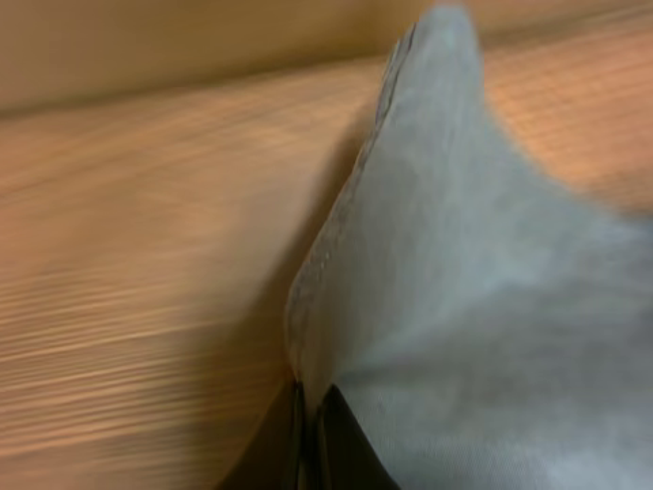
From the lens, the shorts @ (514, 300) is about 21.0 cm away.
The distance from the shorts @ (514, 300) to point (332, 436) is 16.6 cm.
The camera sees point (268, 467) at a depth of 5.9 cm.
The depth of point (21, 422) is 19.4 cm.
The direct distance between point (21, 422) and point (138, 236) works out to 9.9 cm.
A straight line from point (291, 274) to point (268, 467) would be 15.1 cm long.
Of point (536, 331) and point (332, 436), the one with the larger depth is point (536, 331).
